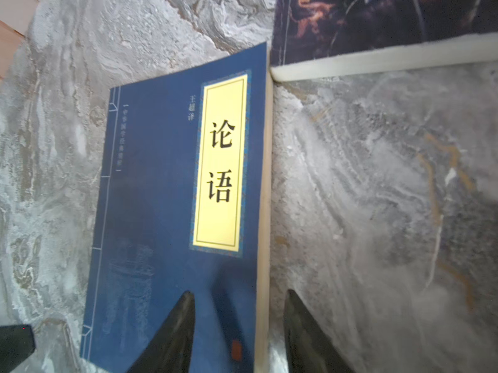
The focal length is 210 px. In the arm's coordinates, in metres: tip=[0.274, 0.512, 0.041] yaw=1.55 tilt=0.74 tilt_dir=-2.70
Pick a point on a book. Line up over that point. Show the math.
Book: pixel (180, 235)
Spot straight below the gripper: (247, 298)
Gap right in the image ≈ -0.044 m
Gap up in the image ≈ 0.027 m
Image right, in the arm's axes = (cos(yaw), sin(yaw)) = (cos(1.55), sin(1.55)) = (0.021, 1.000)
Image up, in the arm's axes = (-sin(yaw), cos(yaw)) = (-1.000, 0.021)
Move = gap right · image right + gap up · image up = -0.044 · (0.021, 1.000) + 0.027 · (-1.000, 0.021) = (-0.028, -0.043) m
Goal = tip + move = (0.274, 0.512) + (-0.028, -0.043) = (0.246, 0.469) m
Length of the move = √((-0.028)² + (-0.043)²) = 0.051 m
Lined up to begin with (within 0.02 m)? 0.051 ≥ 0.02, so no
